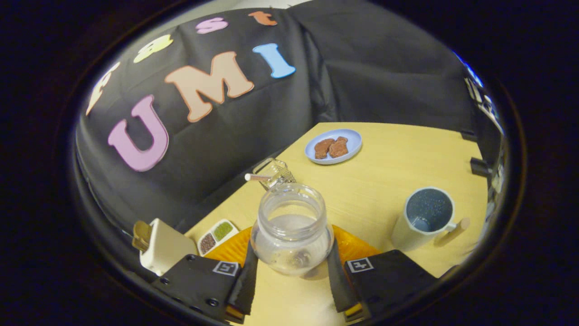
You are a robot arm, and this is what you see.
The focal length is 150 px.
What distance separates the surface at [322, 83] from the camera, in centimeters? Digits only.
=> 90.0
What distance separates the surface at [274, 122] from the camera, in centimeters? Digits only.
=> 70.8
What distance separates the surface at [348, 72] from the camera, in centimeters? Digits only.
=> 81.9
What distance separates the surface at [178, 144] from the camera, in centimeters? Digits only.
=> 44.3
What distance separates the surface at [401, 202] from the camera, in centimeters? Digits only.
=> 26.2
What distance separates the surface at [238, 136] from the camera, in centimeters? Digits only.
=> 60.7
